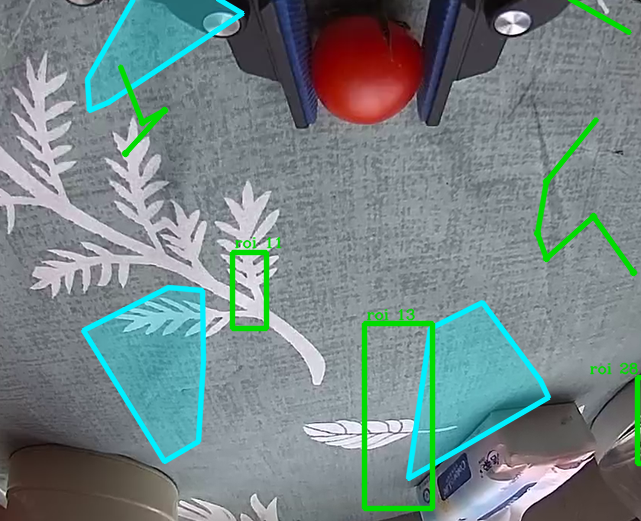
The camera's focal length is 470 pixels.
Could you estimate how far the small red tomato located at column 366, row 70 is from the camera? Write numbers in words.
Ten centimetres
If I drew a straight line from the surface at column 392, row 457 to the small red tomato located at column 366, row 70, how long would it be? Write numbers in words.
Twenty-eight centimetres
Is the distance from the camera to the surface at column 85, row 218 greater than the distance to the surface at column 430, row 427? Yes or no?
No
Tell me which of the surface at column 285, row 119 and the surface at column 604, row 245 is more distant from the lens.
The surface at column 604, row 245
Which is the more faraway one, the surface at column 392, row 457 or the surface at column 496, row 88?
The surface at column 392, row 457
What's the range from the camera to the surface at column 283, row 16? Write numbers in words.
Eight centimetres
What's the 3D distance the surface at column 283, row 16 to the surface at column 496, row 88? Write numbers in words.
Eight centimetres
